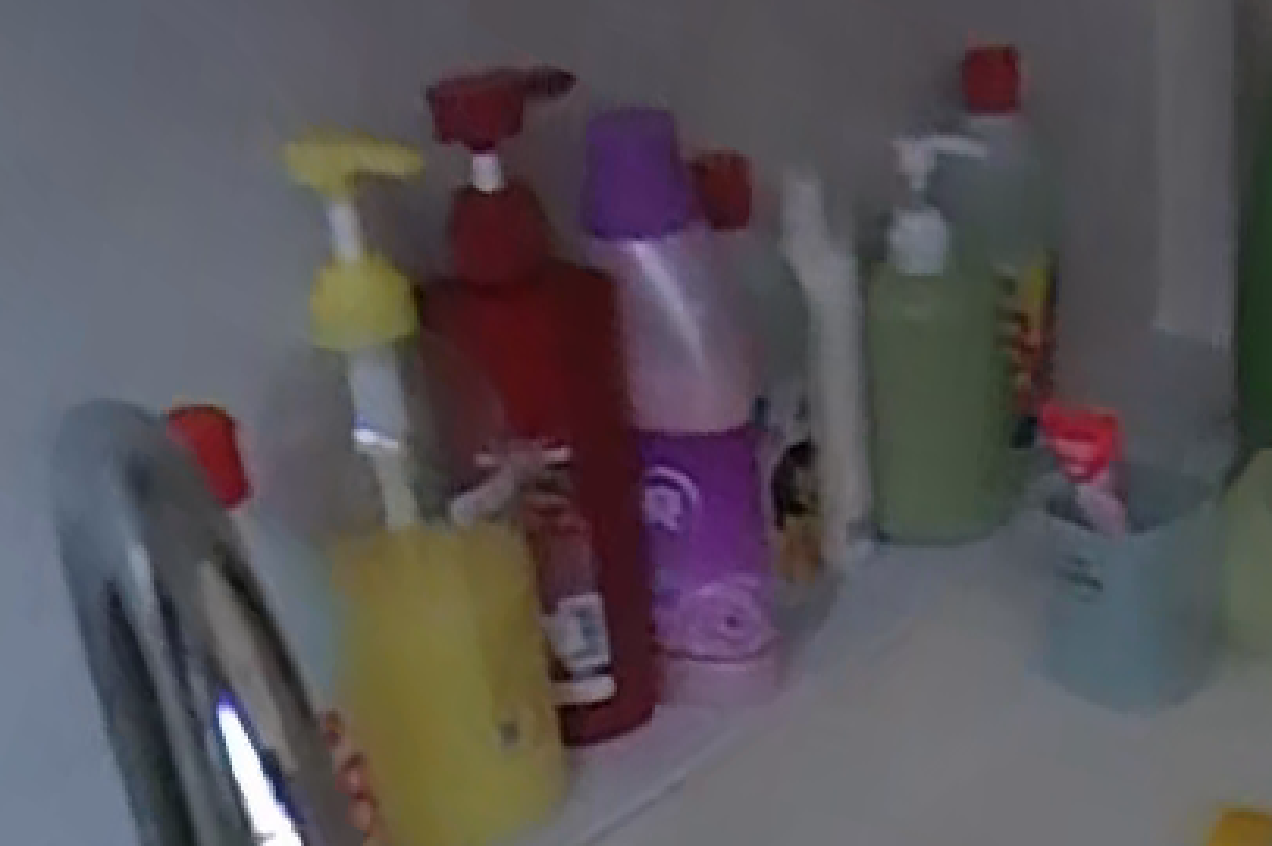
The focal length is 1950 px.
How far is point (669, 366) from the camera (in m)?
0.746
